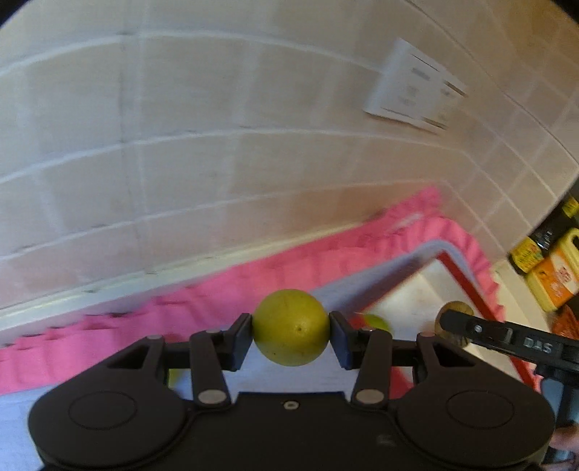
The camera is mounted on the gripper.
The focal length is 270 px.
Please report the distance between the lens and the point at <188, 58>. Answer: about 4.9 inches
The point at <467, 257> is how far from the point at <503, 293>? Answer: about 10.7 inches
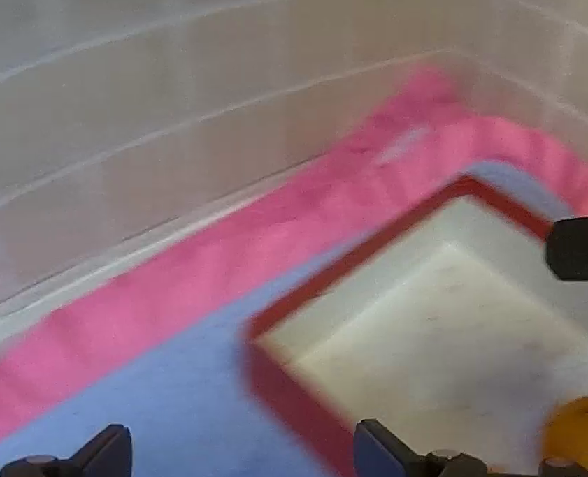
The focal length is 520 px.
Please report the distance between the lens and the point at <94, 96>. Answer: about 11.1 inches
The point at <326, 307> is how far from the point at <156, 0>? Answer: about 8.3 inches
